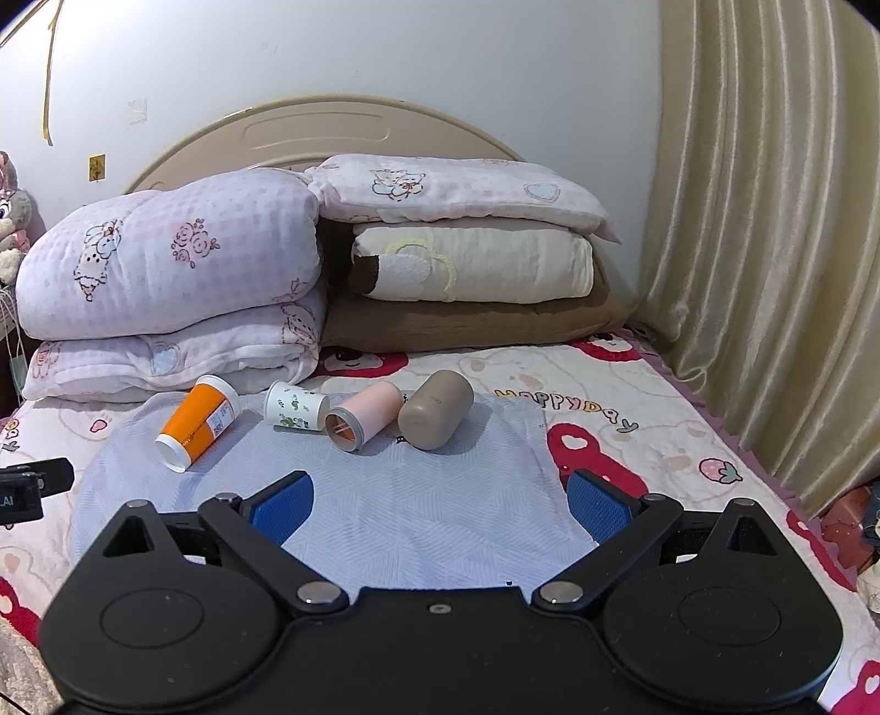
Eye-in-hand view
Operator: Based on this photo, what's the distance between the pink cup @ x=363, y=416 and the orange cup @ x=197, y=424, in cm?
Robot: approx. 23 centimetres
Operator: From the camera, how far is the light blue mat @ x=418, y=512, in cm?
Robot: approx. 46 centimetres
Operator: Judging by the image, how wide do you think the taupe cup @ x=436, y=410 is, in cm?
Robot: approx. 7 centimetres
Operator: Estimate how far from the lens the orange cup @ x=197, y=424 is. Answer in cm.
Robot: approx. 48 centimetres
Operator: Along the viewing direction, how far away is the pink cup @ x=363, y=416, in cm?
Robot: approx. 52 centimetres
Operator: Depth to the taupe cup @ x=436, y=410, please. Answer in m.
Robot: approx. 0.52 metres
